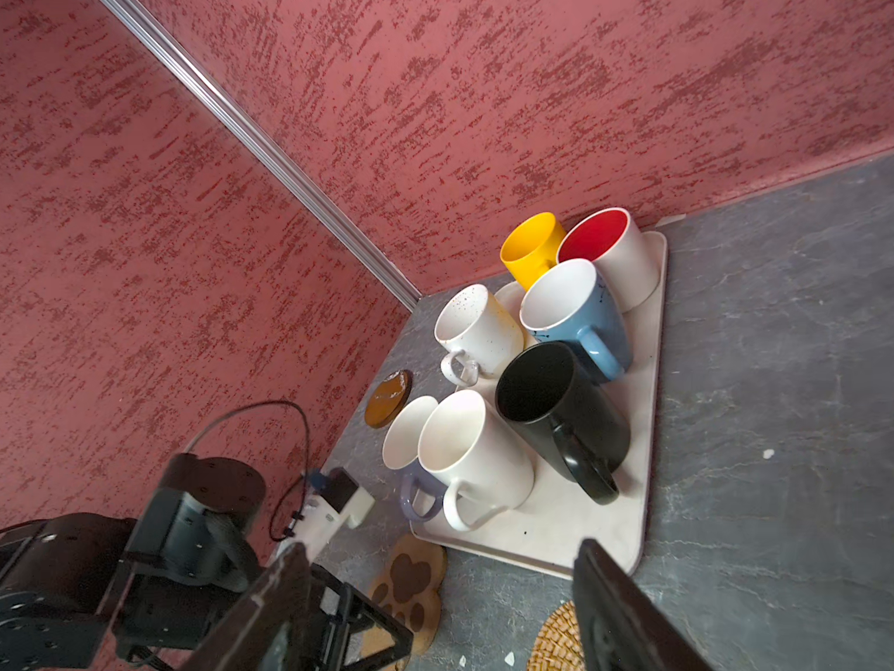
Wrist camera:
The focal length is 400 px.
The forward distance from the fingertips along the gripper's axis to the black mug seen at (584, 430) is 19 cm.
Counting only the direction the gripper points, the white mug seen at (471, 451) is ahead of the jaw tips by 19 cm.
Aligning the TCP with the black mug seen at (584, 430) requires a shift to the right.
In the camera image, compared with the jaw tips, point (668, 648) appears lower.
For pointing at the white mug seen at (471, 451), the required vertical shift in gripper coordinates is down.
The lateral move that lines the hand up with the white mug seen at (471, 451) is 3 cm right.
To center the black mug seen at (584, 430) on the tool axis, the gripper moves 12 cm right and 11 cm down.
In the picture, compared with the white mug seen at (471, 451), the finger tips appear lower.
